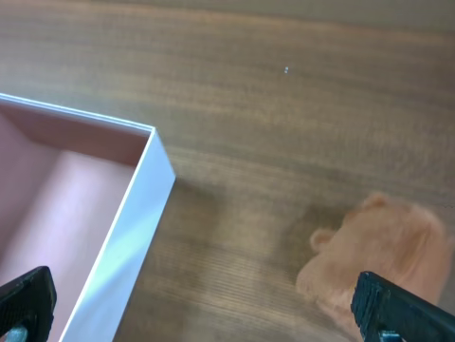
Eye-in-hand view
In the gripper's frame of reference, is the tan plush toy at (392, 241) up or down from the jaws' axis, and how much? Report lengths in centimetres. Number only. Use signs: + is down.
5.5

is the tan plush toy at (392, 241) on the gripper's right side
yes

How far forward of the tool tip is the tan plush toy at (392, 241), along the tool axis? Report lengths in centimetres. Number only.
9.2

